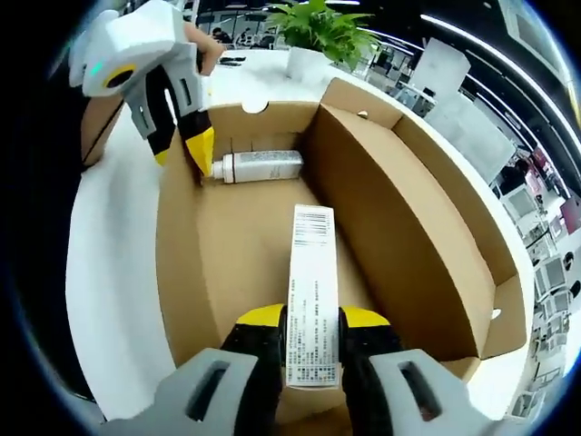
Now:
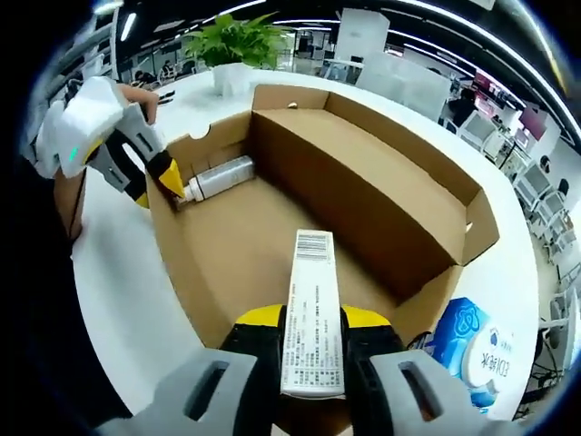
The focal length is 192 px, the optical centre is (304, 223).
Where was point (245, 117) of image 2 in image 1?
[310, 108]
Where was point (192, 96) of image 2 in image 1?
[261, 69]
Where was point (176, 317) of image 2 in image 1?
[158, 299]
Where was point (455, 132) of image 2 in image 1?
[499, 198]
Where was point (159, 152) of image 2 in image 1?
[198, 110]
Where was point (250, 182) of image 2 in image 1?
[290, 181]
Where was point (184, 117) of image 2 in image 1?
[245, 87]
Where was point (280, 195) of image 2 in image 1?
hidden
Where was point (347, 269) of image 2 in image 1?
hidden
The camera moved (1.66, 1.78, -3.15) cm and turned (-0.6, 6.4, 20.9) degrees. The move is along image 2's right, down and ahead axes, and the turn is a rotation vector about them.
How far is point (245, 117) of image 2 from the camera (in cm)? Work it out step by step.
Match in image 1: (310, 108)
Lens distortion: too large to triangulate
Depth ≈ 22.1 cm
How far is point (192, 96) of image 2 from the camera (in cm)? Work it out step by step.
Match in image 1: (261, 69)
Lens distortion: too large to triangulate
Depth ≈ 55.9 cm
